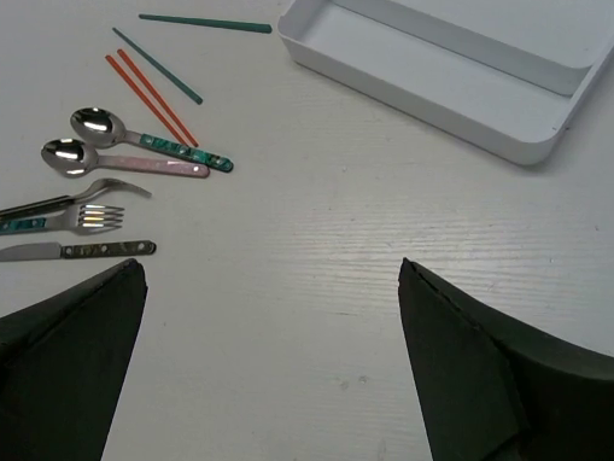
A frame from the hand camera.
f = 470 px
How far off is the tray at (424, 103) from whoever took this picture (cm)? ~37.9 centimeters
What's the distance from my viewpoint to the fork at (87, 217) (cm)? ~49.7 centimeters
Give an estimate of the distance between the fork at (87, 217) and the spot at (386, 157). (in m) ~0.320 meters
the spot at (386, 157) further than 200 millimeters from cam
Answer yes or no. yes
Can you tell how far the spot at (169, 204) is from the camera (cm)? ~47.2 centimeters
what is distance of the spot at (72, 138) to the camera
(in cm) ~54.2 centimeters
